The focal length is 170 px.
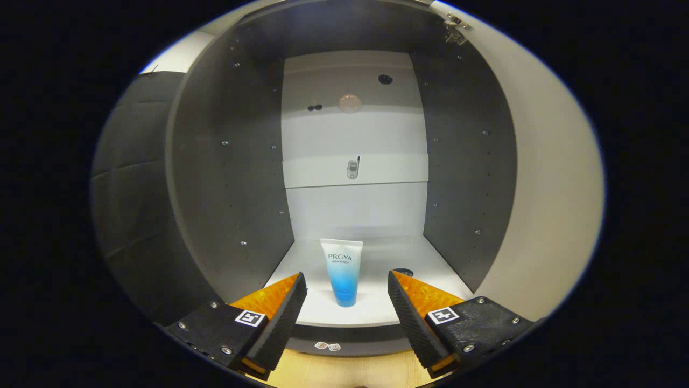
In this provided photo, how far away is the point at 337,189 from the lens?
0.38m

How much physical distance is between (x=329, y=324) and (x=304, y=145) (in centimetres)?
37.6

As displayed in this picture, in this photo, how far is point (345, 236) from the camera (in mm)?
404

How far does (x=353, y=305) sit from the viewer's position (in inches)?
7.51

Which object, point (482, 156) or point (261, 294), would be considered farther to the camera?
point (482, 156)

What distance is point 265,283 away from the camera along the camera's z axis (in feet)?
0.81

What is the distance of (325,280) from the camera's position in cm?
25.5

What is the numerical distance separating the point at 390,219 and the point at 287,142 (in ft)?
1.02

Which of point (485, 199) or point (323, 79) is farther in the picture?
point (323, 79)

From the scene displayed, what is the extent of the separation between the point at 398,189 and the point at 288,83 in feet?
1.32

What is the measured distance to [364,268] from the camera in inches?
11.22

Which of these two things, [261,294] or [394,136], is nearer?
[261,294]

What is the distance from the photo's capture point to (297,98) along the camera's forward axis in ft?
1.08

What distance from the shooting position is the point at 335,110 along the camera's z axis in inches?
13.20

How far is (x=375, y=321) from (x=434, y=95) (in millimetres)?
449

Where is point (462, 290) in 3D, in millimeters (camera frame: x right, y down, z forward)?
(174, 166, 182)

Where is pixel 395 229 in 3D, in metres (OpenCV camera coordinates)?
(0.109, 0.092, 0.397)

